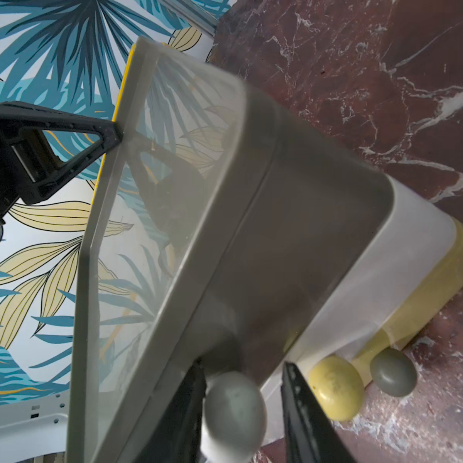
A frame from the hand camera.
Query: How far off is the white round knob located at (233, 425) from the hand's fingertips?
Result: 0.015 m.
